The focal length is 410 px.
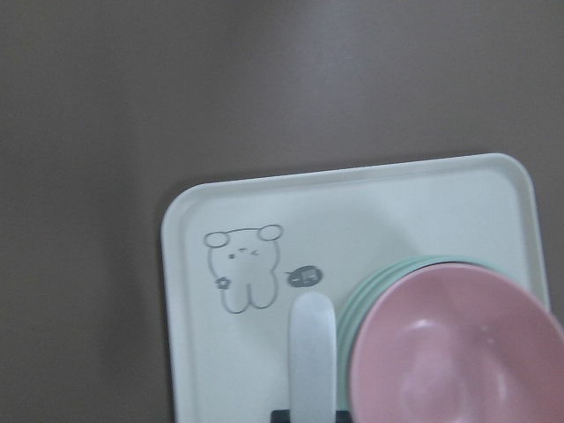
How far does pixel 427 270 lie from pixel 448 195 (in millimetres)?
89

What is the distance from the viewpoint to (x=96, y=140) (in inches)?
11.99

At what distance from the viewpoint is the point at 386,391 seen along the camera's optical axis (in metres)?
0.305

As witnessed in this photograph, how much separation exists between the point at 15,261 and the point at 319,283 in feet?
0.721

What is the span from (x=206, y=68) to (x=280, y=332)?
0.699 feet

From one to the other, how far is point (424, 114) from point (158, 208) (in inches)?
9.16

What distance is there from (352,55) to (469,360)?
0.867ft

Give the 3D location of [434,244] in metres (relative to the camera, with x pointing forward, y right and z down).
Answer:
(0.337, 0.125, 0.025)

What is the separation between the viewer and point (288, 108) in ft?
1.085

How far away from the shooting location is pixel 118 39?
1.031 ft

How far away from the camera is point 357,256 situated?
1.068 ft

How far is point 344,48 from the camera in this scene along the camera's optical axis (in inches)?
13.55

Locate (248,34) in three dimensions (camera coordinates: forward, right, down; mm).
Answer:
(332, -27, -145)

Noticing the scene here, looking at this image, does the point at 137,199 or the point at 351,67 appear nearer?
the point at 137,199

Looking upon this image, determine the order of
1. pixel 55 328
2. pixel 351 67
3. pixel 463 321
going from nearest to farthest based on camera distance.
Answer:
pixel 55 328 < pixel 463 321 < pixel 351 67

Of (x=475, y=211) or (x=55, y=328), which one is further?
(x=475, y=211)

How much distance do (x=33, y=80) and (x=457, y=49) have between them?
347 mm

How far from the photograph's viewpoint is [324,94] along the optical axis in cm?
33.7

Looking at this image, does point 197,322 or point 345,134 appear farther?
point 345,134

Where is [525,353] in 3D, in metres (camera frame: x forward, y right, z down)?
(0.304, 0.181, 0.104)

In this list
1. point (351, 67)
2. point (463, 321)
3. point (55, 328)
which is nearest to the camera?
point (55, 328)

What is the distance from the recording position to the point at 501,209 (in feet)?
1.149

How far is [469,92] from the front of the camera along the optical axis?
14.13 inches
